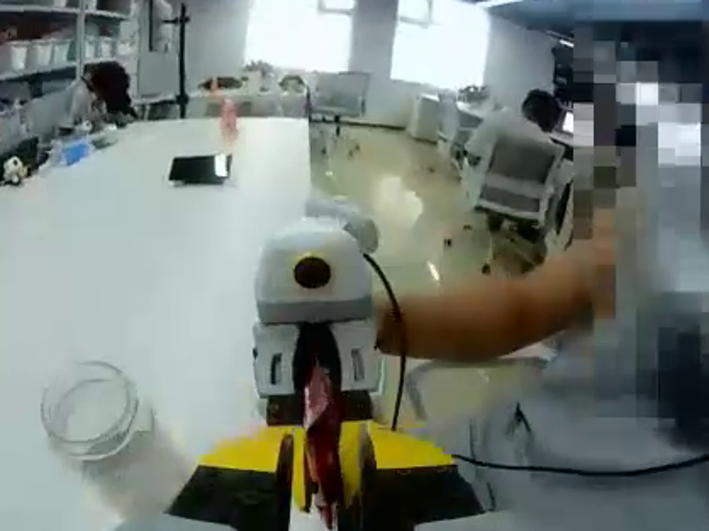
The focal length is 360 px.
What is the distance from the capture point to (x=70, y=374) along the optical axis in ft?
1.041

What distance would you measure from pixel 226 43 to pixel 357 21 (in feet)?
6.185

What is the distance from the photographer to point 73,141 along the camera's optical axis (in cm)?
102.1

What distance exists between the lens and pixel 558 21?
346.0 centimetres

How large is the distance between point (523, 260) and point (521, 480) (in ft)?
7.572

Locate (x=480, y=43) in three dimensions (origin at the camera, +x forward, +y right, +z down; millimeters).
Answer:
(4265, 1897, -3246)

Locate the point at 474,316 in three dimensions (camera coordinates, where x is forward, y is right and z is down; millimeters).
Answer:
(369, 130, 55)

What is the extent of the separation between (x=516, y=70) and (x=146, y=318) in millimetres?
5729

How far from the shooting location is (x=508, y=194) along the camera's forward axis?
1.948 meters

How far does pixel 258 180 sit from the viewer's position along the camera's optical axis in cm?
89.4

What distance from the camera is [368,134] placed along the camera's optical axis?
498.1 cm

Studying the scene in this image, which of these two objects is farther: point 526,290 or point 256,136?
point 256,136

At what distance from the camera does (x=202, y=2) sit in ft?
12.302

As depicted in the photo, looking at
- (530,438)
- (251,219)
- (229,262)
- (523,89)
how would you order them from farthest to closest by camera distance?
(523,89)
(251,219)
(229,262)
(530,438)

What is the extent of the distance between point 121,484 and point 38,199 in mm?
928

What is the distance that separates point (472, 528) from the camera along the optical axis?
0.181ft

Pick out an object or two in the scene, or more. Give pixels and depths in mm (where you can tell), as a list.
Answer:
- white table [146,248]: 569 mm
- clear glass cup [90,409]
- black tablet [200,168]: 842 mm

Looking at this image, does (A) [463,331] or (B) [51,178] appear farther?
(B) [51,178]
